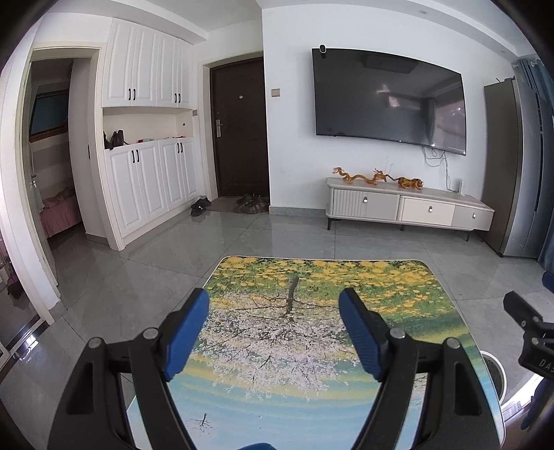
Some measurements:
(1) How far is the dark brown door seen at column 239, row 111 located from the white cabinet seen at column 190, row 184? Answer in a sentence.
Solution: In the real scene, the dark brown door seen at column 239, row 111 and the white cabinet seen at column 190, row 184 are separated by 117 centimeters, point to point.
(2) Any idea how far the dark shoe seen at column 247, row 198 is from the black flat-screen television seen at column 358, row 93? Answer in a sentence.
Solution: The straight-line distance between the dark shoe seen at column 247, row 198 and the black flat-screen television seen at column 358, row 93 is 166 centimeters.
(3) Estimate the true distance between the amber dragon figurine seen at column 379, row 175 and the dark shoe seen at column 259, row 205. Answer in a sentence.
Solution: The segment joining the amber dragon figurine seen at column 379, row 175 and the dark shoe seen at column 259, row 205 has a length of 127 centimeters.
